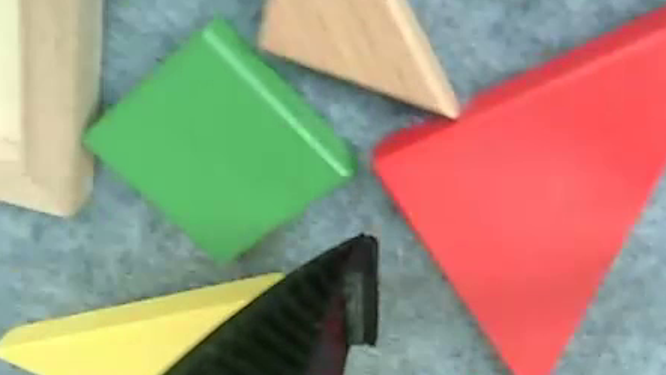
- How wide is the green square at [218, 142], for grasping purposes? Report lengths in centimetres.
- A gripper closing on the green square at [218, 142] needs an opening of about 3.5 cm.
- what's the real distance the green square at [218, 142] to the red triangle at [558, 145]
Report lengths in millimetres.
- A string stretched from the green square at [218, 142] to the red triangle at [558, 145] would measure 59 mm.
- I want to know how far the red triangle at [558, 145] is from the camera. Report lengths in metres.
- Seen from the camera, the red triangle at [558, 145] lies at a depth of 0.115 m.
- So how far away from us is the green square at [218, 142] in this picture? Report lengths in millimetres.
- The green square at [218, 142] lies at roughly 119 mm from the camera.
